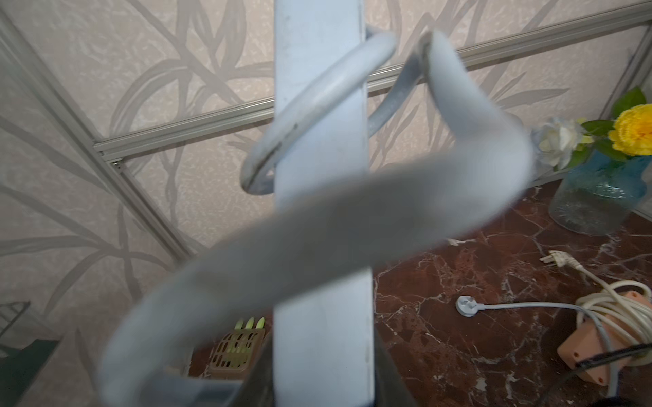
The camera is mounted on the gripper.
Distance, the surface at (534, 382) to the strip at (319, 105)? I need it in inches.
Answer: 22.0 inches
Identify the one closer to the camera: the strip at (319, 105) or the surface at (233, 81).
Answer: the strip at (319, 105)
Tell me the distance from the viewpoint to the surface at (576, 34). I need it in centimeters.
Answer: 46.8 centimeters
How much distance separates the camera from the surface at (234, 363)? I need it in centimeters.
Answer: 43.9 centimeters
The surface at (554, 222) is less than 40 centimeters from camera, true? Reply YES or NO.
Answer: NO
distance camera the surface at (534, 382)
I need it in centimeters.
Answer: 37.6 centimeters
